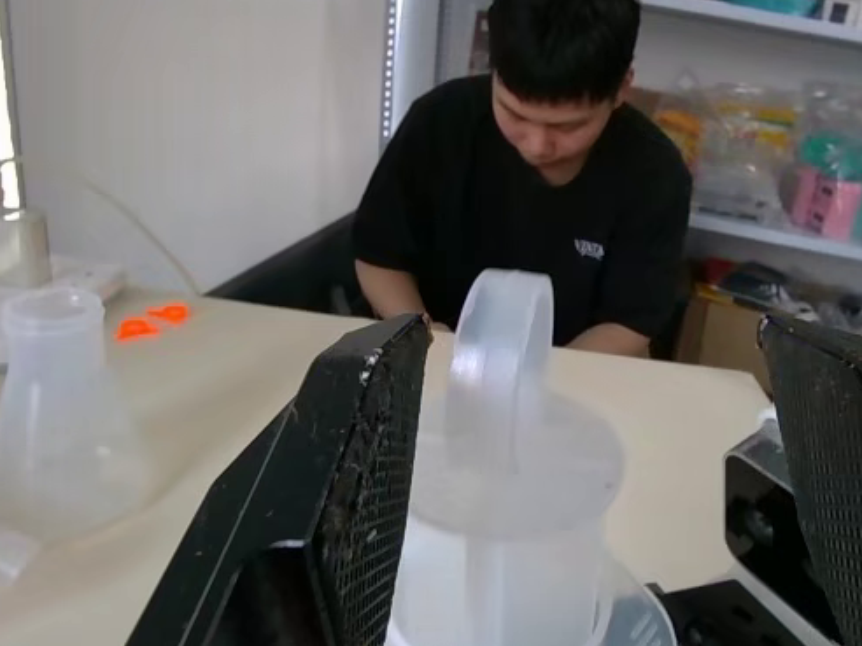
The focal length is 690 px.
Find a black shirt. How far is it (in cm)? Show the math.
Pixel: (559, 191)
Edge pixels: (371, 182), (682, 242)
Apparent size = √((682 - 371)² + (242 - 182)²) = 317 px
True size ≈ 45.3 cm
Distance = focal length · true size / apparent size = 690 · 45.3 / 317 = 98.6 cm
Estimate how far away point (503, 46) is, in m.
0.772
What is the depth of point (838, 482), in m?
0.080
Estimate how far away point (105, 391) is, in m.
0.406
